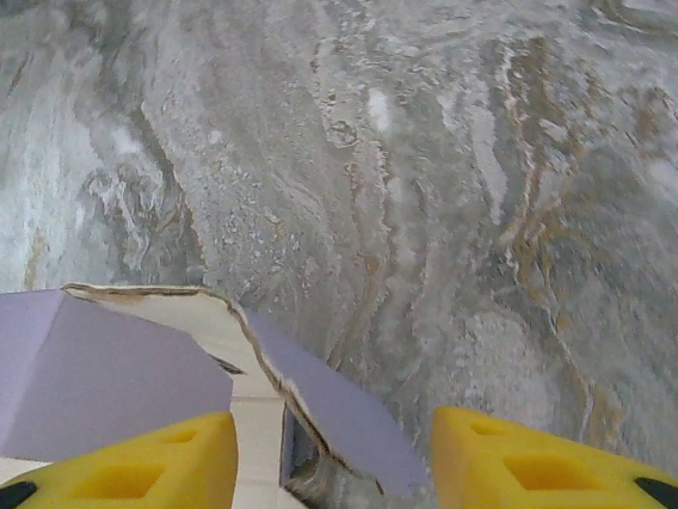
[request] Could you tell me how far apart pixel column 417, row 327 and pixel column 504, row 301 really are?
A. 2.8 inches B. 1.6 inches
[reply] B
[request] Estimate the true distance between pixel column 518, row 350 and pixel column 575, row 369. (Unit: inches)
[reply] 0.9 inches.
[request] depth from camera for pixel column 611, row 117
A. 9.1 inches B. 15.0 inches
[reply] A
